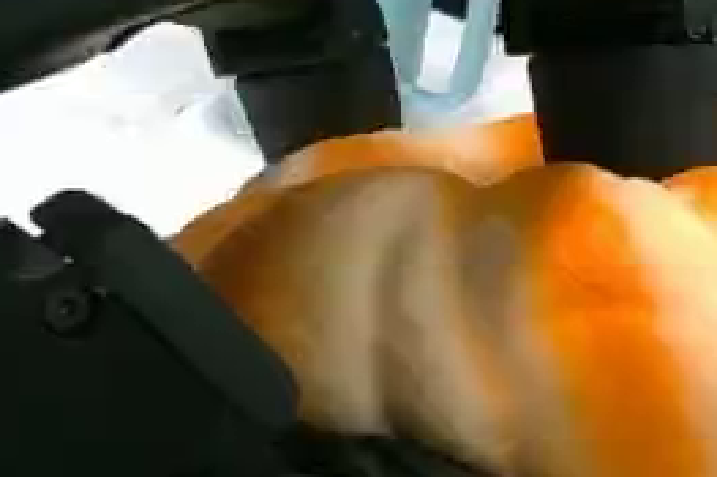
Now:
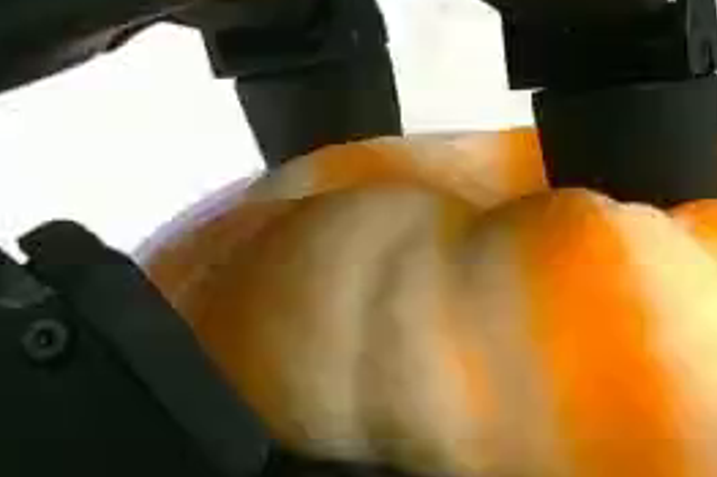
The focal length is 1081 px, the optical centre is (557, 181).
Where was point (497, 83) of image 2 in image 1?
out of view
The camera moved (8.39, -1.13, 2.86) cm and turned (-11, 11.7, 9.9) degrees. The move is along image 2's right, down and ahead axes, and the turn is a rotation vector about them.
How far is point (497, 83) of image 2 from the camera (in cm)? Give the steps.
In image 1: out of view, so can't triangulate
Estimated depth: about 36.7 cm
